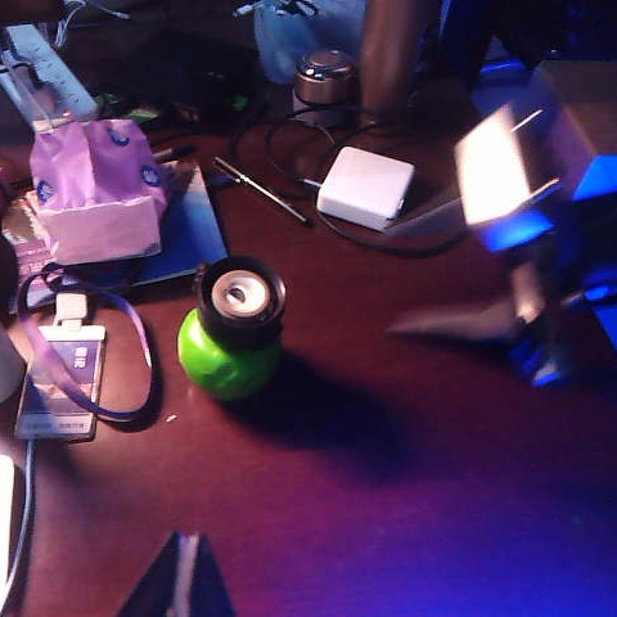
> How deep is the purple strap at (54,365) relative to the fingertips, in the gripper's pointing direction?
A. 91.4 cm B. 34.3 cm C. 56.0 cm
B.
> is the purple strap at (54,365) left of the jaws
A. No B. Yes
B.
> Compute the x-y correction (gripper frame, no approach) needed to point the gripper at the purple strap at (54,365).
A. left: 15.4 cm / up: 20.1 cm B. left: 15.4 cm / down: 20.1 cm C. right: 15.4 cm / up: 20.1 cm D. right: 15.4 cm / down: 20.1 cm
B.
